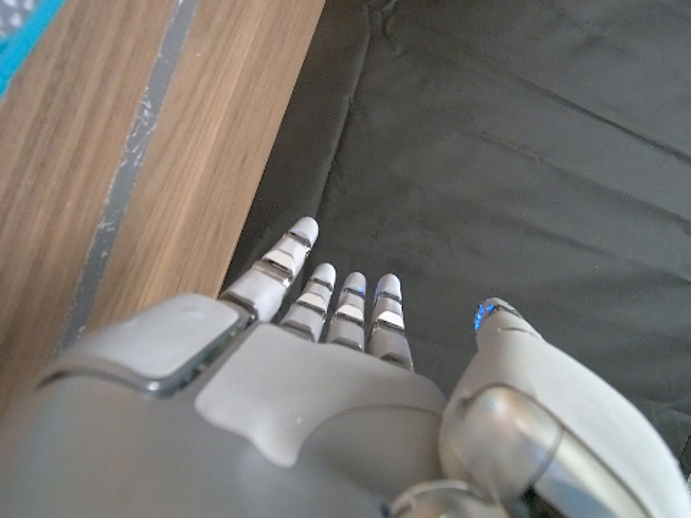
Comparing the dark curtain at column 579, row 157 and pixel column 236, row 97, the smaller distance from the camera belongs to pixel column 236, row 97.
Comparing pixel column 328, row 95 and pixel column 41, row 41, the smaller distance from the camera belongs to pixel column 41, row 41.
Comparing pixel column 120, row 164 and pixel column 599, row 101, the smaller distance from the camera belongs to pixel column 120, row 164.
